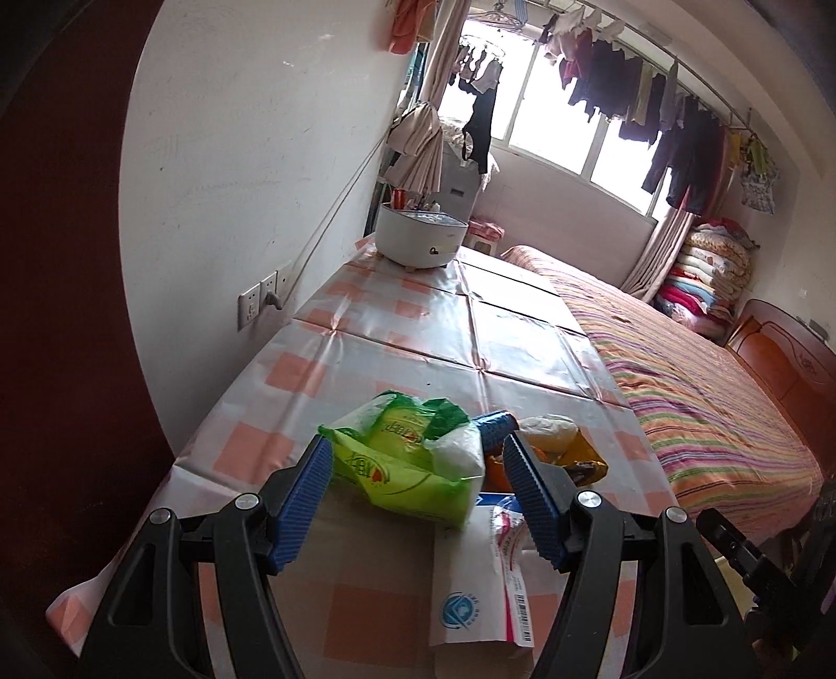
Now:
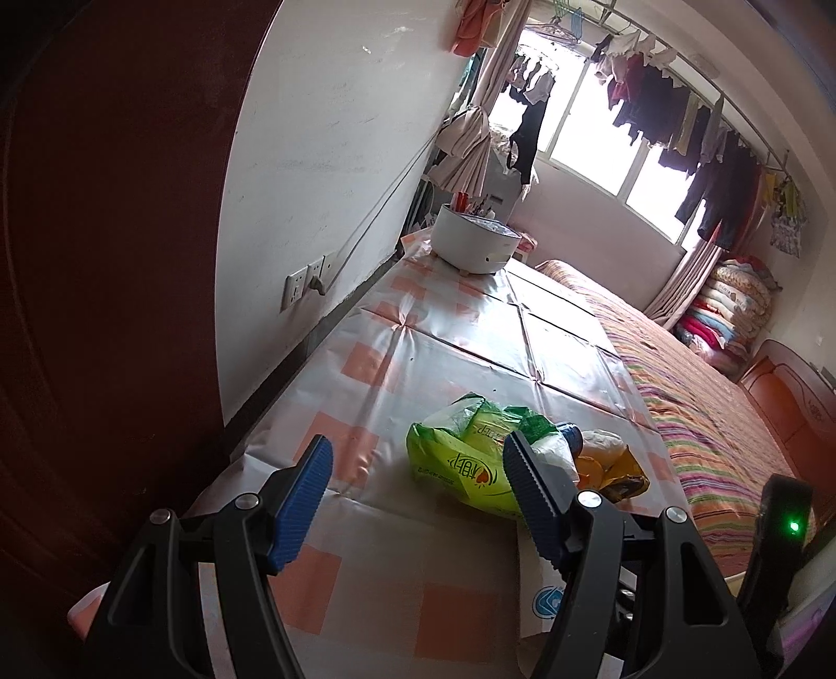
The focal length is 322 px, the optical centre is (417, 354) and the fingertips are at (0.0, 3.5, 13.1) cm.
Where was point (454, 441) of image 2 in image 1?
[350, 440]
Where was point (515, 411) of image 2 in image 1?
[434, 404]
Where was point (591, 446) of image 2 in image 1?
[535, 433]
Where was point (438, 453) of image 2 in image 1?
[338, 453]
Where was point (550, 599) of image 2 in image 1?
[457, 606]
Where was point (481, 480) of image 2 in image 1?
[376, 479]
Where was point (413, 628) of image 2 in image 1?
[321, 628]
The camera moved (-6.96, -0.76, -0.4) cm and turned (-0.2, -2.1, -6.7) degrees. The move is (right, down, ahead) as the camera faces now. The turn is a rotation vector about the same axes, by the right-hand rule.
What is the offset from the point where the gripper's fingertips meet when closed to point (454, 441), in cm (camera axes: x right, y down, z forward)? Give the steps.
Same point in image 1: (350, 440)
Lens distortion: small
With the camera's turn undone = (350, 440) rotated by (0.2, 2.1, 6.7) degrees = (353, 431)
Parallax in x = 353 - 454 = -101 px
Pixels from centre = 353 - 417 = -64 px
Depth = (focal length × move right - pixels from centre × move ahead) / parallax = (322 × (-6.96) - (-64) × (-0.4)) / (-101) = (-2241.12 - 25.6) / (-101) = -2266.72 / (-101) = 22.4 cm
Right of the camera ≈ 2.7 cm
Down from the camera ≈ 6.2 cm
Offset = (right, down, depth) - fingertips = (2.7, 6.2, 22.4) - (0.0, 3.5, 13.1) = (2.7, 2.7, 9.3) cm
Between the fingers? no
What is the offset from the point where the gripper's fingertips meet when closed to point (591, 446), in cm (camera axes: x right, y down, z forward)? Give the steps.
Same point in image 1: (535, 433)
Lens distortion: too large to triangulate
Estimated depth ≈ 30.5 cm
Right of the camera ≈ 19.0 cm
Down from the camera ≈ 10.0 cm
Offset = (right, down, depth) - fingertips = (19.0, 10.0, 30.5) - (0.0, 3.5, 13.1) = (19.0, 6.5, 17.4) cm
Between the fingers? no
